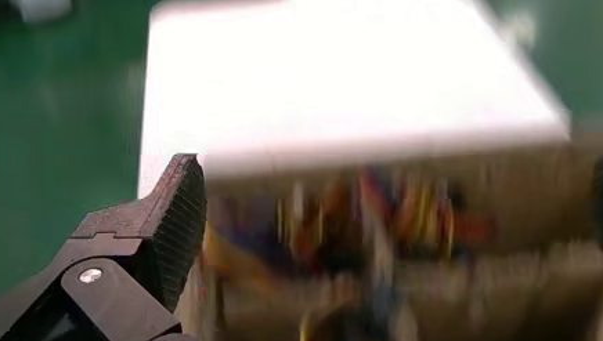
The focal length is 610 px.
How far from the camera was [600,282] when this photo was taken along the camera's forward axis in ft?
1.099

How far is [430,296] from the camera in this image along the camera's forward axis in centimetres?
33.2

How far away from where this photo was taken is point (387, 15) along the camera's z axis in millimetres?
980

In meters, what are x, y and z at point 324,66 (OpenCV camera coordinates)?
(0.036, -0.152, 0.878)

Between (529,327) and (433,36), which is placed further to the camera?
(433,36)

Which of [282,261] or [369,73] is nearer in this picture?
[282,261]

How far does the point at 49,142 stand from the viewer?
1.631 metres

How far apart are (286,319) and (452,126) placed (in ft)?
1.653

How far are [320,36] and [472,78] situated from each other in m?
0.247

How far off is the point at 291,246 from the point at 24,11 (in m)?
1.948

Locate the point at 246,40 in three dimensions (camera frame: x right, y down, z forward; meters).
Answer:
(-0.082, -0.202, 0.935)

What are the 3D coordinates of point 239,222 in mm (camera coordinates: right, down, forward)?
(-32, 28, 331)

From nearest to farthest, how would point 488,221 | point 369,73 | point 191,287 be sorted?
point 191,287
point 488,221
point 369,73

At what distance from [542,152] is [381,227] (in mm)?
128

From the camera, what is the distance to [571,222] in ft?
1.387

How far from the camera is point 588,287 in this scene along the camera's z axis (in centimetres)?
34.1

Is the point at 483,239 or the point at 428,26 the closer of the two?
the point at 483,239

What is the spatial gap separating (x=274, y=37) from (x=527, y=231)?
1.992 ft

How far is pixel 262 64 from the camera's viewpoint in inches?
34.96

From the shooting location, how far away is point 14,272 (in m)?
1.364

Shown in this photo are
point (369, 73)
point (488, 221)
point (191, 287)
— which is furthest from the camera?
point (369, 73)

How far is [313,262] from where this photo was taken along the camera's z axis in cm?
33.7

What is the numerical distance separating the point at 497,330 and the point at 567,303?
1.77 inches
